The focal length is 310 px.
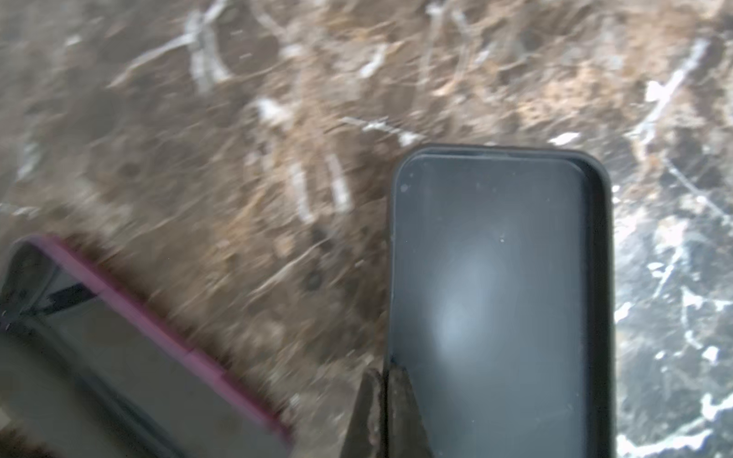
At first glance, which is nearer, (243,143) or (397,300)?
(397,300)

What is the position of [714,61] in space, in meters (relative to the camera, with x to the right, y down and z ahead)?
(0.128, -0.058, 0.102)

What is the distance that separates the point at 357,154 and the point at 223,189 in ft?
0.197

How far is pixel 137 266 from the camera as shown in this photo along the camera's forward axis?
14.5 centimetres

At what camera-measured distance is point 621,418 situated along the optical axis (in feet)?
0.383

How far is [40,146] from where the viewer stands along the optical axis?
14.8cm

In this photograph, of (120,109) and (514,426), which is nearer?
(514,426)

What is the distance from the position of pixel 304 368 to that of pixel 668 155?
164mm

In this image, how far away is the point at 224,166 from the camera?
0.135m

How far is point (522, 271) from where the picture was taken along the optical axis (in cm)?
10.5

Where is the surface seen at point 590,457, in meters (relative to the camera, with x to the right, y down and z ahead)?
(0.082, 0.077, 0.110)

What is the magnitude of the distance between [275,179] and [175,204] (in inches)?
1.84

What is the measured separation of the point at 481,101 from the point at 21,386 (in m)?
0.228

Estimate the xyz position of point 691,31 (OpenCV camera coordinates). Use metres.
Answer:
(0.120, -0.068, 0.103)

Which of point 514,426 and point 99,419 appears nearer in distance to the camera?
point 514,426

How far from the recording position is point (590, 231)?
105mm

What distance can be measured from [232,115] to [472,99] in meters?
0.100

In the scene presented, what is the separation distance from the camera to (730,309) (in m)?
0.108

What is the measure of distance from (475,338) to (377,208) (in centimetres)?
5.8

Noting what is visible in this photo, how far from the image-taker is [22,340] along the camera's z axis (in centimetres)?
14.5

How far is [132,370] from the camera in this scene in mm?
139
